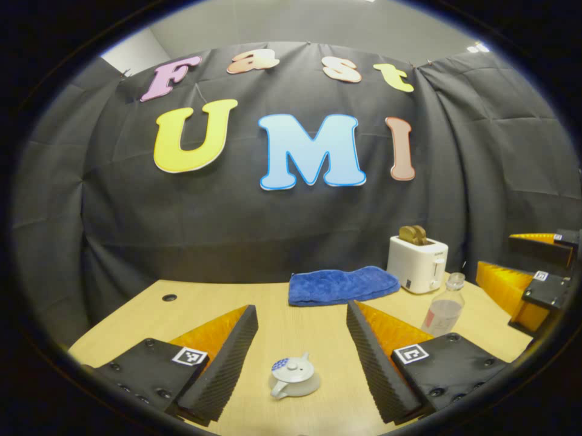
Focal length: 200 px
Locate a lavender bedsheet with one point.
This image doesn't seem to have a lavender bedsheet in it.
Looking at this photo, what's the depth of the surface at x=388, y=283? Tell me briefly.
51.9cm.
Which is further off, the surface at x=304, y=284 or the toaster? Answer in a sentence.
The surface at x=304, y=284 is deeper.
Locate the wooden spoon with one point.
I can't spot any wooden spoon.
